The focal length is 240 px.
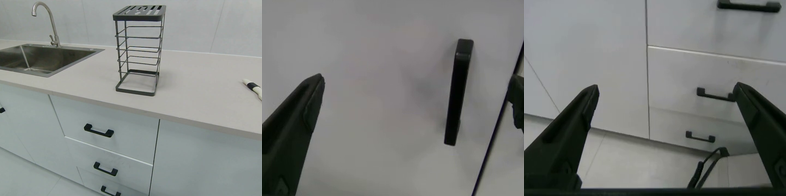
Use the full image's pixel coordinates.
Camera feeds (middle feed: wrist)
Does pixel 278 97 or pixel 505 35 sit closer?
pixel 505 35

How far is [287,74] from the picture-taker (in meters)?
0.273

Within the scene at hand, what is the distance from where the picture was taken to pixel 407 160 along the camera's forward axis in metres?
0.308

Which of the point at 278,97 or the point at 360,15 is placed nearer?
the point at 360,15

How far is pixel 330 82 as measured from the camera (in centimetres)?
25.7

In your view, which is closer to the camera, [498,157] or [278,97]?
[498,157]

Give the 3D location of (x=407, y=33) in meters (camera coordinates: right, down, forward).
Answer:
(0.011, -0.051, 0.189)

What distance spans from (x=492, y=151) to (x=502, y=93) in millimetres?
79

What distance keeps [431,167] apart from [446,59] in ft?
0.525

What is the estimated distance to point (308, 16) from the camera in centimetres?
20.9

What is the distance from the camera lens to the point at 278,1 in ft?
0.686

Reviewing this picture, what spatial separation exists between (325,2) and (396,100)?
0.365 feet

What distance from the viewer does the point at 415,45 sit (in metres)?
0.194

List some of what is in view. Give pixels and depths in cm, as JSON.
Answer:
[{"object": "black handle", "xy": [458, 93], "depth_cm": 18.3}]

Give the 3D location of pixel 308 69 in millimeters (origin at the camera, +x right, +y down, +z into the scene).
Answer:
(-90, -30, 256)

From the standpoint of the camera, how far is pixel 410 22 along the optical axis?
0.597ft

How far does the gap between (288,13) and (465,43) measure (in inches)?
6.19

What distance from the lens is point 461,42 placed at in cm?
17.3
